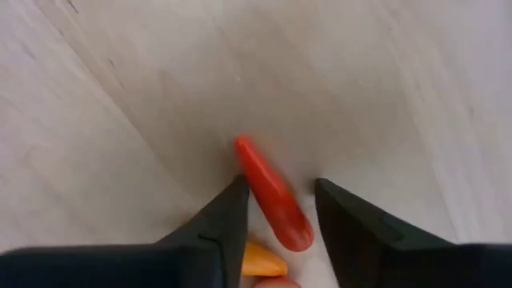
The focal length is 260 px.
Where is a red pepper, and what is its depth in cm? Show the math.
Location: (286, 219)
Edges: (238, 137), (304, 249)
Span in the image = sqrt((304 - 238)^2 + (249 - 137)^2) = 130 px
Physical span ≈ 5.4 cm
Distance from the camera = focal length * physical span / span in the image = 260 * 5.4 / 130 = 10.8 cm
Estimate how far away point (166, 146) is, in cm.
10.0
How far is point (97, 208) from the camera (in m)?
0.111
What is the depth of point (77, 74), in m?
0.088
